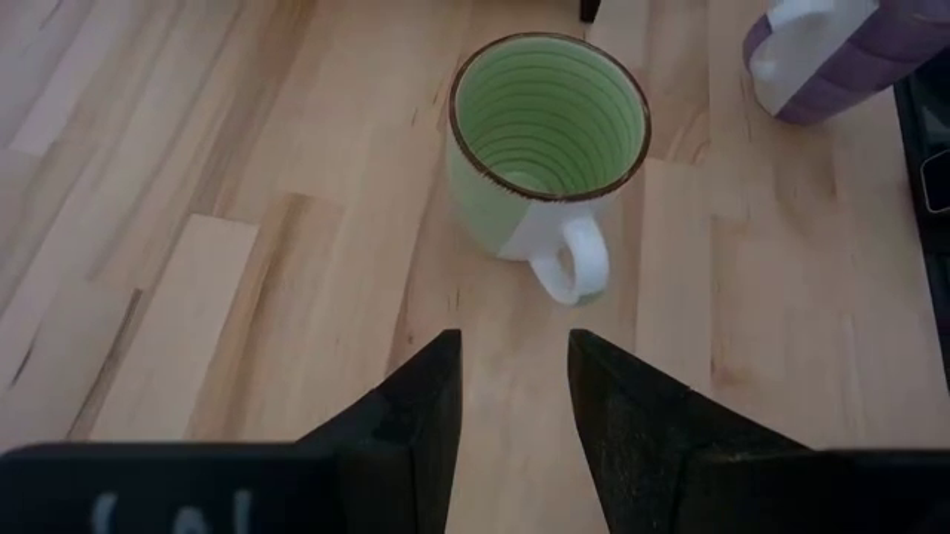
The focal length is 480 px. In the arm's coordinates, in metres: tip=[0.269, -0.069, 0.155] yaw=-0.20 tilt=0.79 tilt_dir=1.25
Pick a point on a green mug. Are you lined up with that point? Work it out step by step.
Green mug: pixel (551, 141)
Where the gripper would land if lowered straight down: (462, 435)
Offset right in the image ≈ 0.041 m
Offset up in the image ≈ 0.146 m
Image right, in the arm's axes = (cos(yaw), sin(yaw)) = (cos(-0.20), sin(-0.20)) = (0.980, -0.199)
Image up, in the arm's axes = (-sin(yaw), cos(yaw)) = (0.199, 0.980)
Move = offset right · image right + offset up · image up = 0.041 · (0.980, -0.199) + 0.146 · (0.199, 0.980) = (0.069, 0.135) m
Target = tip + move = (0.269, -0.069) + (0.069, 0.135) = (0.338, 0.066) m
Distance to move = √(0.069² + 0.135²) = 0.152 m
Lined up (within 0.02 m)? 0.152 ≥ 0.02, so no
